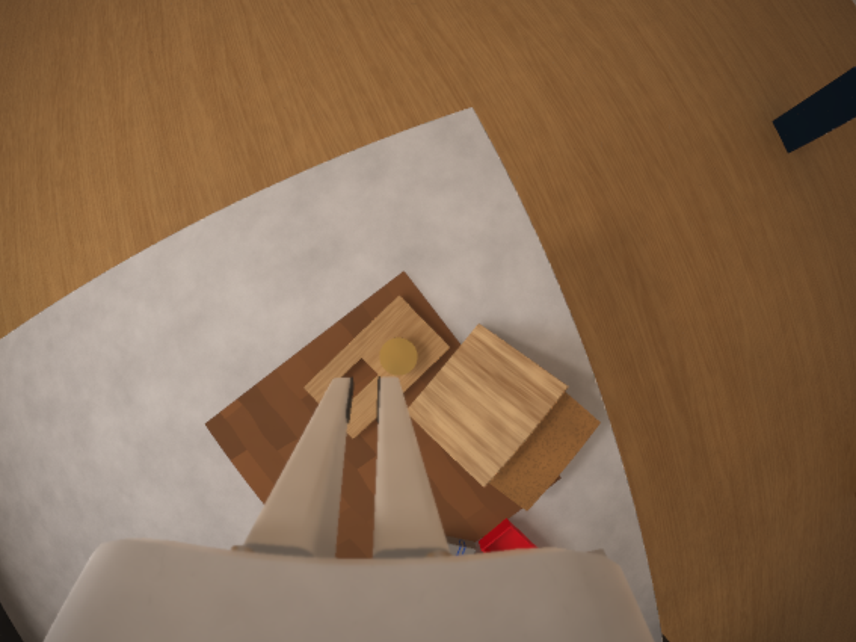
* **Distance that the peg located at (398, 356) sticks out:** 1.6cm
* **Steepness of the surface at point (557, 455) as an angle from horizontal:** 0°
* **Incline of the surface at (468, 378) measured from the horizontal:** 36°
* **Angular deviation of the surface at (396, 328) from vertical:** 89°
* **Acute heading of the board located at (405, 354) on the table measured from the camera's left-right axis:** 44°
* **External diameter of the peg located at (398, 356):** 3.8cm
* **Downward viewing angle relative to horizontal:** 87°
